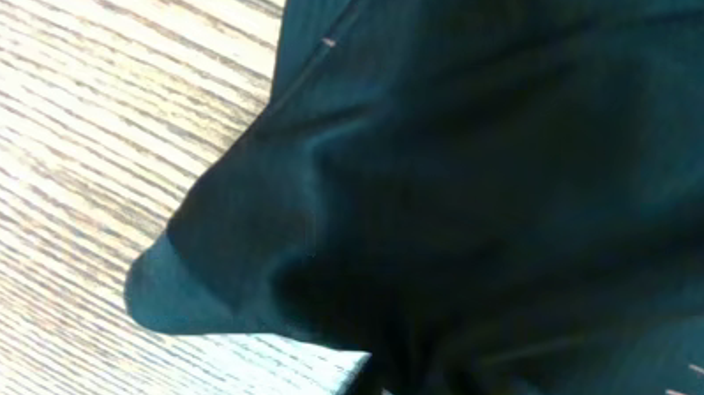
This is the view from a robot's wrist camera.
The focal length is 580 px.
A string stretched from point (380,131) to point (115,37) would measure 6 cm.
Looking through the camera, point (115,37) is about 11 cm away.
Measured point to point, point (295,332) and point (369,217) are 3 cm apart.
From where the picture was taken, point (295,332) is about 12 cm away.
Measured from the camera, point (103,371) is 15 cm away.
